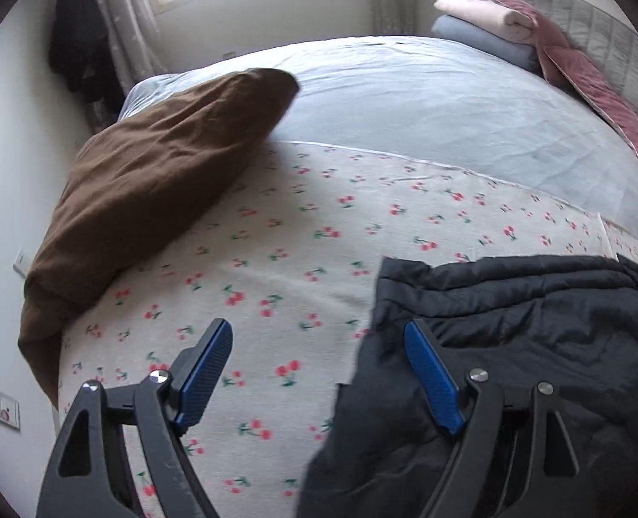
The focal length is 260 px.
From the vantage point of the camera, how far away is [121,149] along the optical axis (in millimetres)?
203

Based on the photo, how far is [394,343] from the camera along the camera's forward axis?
13.2 centimetres

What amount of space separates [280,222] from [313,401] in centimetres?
13.3

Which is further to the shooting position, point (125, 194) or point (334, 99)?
point (334, 99)

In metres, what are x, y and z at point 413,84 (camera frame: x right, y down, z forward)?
(0.188, -0.347, 0.409)

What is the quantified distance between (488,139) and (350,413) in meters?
0.373

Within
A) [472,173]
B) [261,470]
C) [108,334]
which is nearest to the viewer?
[261,470]

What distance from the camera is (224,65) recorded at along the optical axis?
61.4 centimetres

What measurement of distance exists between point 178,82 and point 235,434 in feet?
2.786

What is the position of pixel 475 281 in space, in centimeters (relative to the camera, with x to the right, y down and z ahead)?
(10.1, 1.5, 14.6)

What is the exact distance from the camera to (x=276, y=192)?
0.223 m

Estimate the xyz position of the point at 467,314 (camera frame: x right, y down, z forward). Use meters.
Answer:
(0.089, 0.033, 0.135)

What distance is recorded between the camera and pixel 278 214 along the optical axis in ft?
0.675

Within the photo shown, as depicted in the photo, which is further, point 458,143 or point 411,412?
point 458,143

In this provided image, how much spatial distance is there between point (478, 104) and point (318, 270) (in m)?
0.482

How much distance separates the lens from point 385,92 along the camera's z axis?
374 mm

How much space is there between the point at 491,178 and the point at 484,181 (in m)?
0.015

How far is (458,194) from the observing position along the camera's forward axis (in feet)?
0.685

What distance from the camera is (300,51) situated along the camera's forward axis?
24.78 inches

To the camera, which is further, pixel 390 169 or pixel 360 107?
pixel 360 107

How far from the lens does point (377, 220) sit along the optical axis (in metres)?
0.195

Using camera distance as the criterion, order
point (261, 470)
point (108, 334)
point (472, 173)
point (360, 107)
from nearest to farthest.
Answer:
1. point (261, 470)
2. point (108, 334)
3. point (472, 173)
4. point (360, 107)

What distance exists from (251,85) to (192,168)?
0.312 feet
